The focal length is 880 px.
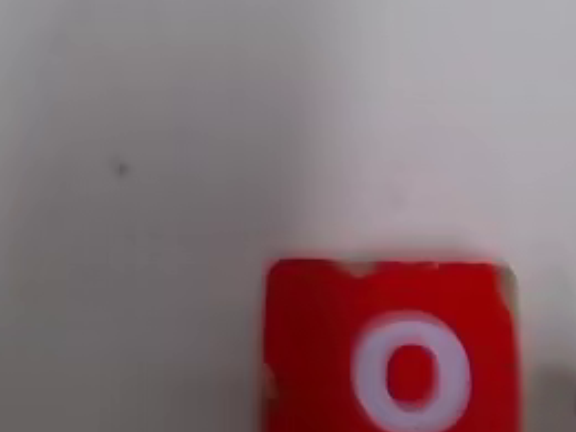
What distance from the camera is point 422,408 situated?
3.93 inches

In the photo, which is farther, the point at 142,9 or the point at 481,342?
the point at 142,9

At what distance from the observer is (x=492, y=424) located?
100mm

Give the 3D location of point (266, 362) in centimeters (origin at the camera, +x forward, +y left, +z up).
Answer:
(10.3, 0.3, -1.7)

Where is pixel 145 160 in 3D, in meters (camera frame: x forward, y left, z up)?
(0.124, 0.020, 0.008)

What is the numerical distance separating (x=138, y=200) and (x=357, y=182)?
0.03 m

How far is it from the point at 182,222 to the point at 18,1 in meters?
0.04

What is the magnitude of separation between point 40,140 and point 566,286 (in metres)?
0.07

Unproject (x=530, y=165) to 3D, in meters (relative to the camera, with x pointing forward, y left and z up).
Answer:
(0.122, -0.032, 0.006)

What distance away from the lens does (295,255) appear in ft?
0.39

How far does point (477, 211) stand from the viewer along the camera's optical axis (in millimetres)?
120

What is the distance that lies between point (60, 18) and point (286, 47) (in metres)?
0.03

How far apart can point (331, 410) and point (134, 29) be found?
0.214ft

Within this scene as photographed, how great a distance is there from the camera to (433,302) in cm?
10.4

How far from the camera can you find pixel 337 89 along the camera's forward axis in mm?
127

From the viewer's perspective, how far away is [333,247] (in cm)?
11.8

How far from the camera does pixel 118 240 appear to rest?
12.0 cm

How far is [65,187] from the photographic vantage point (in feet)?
0.40
